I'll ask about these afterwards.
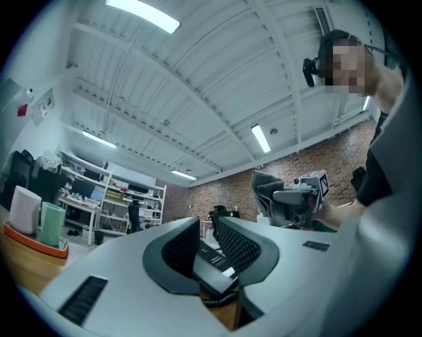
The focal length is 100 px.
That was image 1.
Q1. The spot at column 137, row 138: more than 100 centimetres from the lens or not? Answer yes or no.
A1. Yes.

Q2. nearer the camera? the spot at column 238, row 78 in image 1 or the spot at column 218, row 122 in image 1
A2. The spot at column 238, row 78 in image 1.

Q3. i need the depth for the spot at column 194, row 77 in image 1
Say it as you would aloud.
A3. One hundred forty-six centimetres.

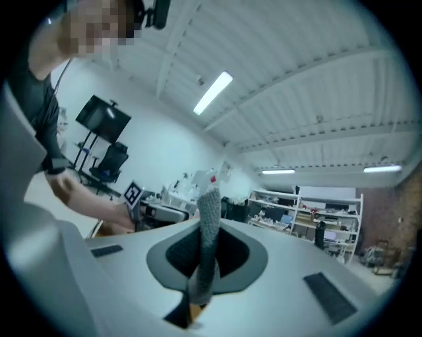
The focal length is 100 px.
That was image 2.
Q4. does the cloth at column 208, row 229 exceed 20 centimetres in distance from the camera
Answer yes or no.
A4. No.

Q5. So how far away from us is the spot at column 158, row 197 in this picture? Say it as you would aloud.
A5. Twenty-eight centimetres.

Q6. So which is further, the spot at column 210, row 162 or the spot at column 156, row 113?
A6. The spot at column 210, row 162.

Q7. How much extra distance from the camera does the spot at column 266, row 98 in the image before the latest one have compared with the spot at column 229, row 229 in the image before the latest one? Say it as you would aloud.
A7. One hundred seventy-two centimetres.

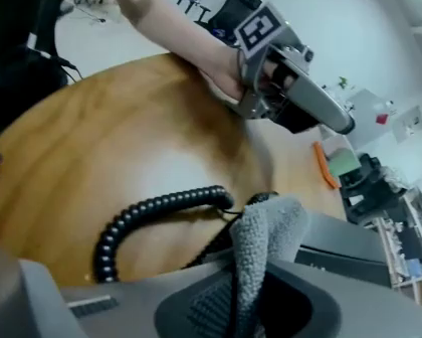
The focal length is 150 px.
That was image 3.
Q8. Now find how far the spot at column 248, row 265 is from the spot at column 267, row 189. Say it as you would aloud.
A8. Fourteen centimetres.

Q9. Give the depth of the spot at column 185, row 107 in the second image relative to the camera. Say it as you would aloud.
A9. Two hundred sixty-five centimetres.

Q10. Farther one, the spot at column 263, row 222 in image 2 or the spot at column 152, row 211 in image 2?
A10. The spot at column 263, row 222 in image 2.

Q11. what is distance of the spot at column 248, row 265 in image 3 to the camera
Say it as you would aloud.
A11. Seven centimetres.

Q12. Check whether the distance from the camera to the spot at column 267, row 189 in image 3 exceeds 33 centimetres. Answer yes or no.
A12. No.

